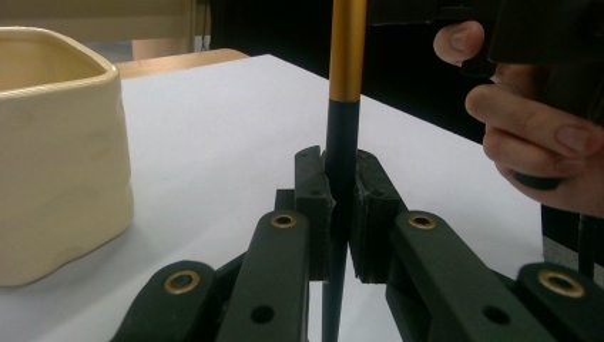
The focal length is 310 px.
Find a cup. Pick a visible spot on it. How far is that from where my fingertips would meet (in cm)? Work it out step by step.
Where the fingertips would meet: at (329, 176), depth: about 11.2 cm
Cup: at (66, 190), depth: about 15.5 cm
Forward = object depth - fingertip depth = 15.5 - 11.2 = 4.3 cm
Right of the fingertips: about -12.9 cm
Down from the fingertips: about 0.8 cm
Distance = sqrt(forward^2 + right^2 + down^2) = sqrt(4.3^2 + (-12.9)^2 + 0.8^2) = 13.6 cm
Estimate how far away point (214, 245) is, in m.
0.220
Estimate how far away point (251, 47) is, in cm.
138.3
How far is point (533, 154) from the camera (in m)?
0.163
